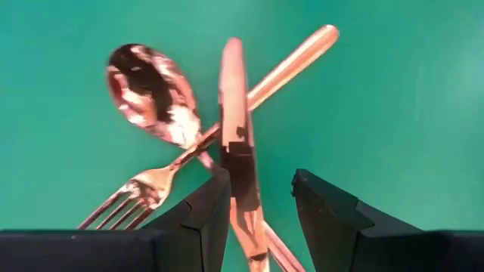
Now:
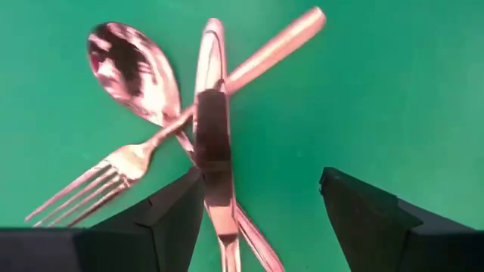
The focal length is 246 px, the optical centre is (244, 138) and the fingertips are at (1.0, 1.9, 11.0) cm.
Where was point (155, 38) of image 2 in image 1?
[175, 59]
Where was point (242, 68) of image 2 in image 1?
[261, 84]
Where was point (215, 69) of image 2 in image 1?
[237, 87]
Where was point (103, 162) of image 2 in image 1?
[125, 188]
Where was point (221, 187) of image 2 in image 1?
[249, 197]
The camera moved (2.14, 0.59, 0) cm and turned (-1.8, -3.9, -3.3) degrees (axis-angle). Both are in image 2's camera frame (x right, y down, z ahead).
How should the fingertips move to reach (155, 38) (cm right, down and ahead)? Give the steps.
Same point in image 1: (175, 59)
Lens distortion: small
Corrected for the turn = (175, 59) rotated by (1.8, 3.9, 3.3) degrees = (197, 48)
Parallax in x = 197 − 155 = 42 px
Pixels from centre = 197 − 244 = -47 px
Depth = (focal length × move right − pixels from centre × move ahead) ÷ parallax = (246 × 2.14 − (-47) × 0) ÷ 42 = (526.44 − 0) ÷ 42 = 526.44 ÷ 42 = 12.5 cm
Right of the camera = (x − centre x) × depth ÷ focal length = (155 − 244) × 12.5 ÷ 246 = -4.5 cm
Down from the camera = (y − centre y) × depth ÷ focal length = (38 − 138) × 12.5 ÷ 246 = -5.1 cm
Offset = (right, down, depth) − fingertips = (-4.5, -5.1, 12.5) − (1.0, 1.9, 11.0) = (-5.5, -7.0, 1.5) cm
Between the fingers? no
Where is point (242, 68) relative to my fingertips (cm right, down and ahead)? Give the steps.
Same point in image 1: (261, 84)
Lens distortion: small
Corrected for the turn = (261, 84) rotated by (1.8, 3.9, 3.3) degrees = (281, 77)
Parallax in x = 281 − 242 = 39 px
Pixels from centre = 281 − 244 = 37 px
Depth = (focal length × move right − pixels from centre × move ahead) ÷ parallax = (246 × 2.14 − 37 × 0) ÷ 39 = (526.44 − 0) ÷ 39 = 526.44 ÷ 39 = 13.5 cm
Right of the camera = (x − centre x) × depth ÷ focal length = (242 − 244) × 13.5 ÷ 246 = -0.1 cm
Down from the camera = (y − centre y) × depth ÷ focal length = (68 − 138) × 13.5 ÷ 246 = -3.8 cm
Offset = (right, down, depth) − fingertips = (-0.1, -3.8, 13.5) − (1.0, 1.9, 11.0) = (-1.1, -5.7, 2.5) cm
Between the fingers? no
